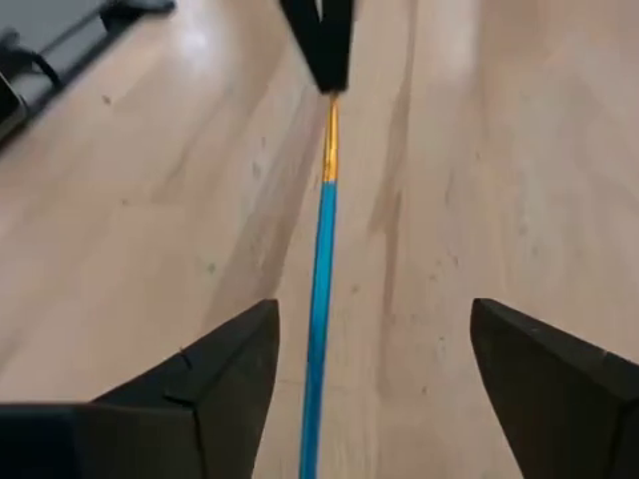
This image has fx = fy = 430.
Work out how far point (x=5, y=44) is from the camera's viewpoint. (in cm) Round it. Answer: That's 27 centimeters.
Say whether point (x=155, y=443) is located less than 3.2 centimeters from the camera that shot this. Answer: No.
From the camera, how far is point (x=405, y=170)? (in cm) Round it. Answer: Close to 22 centimeters.
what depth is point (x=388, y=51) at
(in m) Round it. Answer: About 0.31 meters.
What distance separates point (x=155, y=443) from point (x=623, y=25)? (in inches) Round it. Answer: About 16 inches.
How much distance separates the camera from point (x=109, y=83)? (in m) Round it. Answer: It's about 0.30 meters away.
